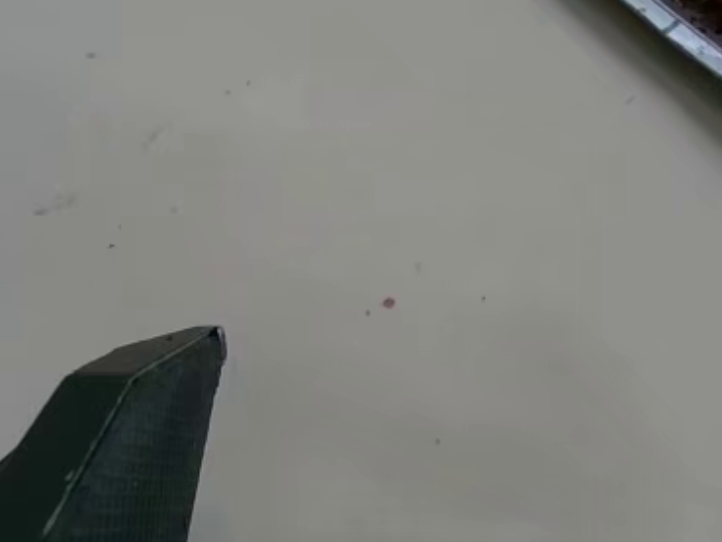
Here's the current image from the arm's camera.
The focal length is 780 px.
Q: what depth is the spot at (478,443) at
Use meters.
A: 0.126 m.
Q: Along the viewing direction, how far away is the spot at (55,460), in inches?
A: 2.6 in.
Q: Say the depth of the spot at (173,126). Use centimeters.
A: 16.9 cm.
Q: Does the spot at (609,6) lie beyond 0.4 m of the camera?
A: No.
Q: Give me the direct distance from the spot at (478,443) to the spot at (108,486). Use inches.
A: 2.8 in.
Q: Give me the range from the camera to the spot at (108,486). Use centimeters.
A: 6.9 cm.
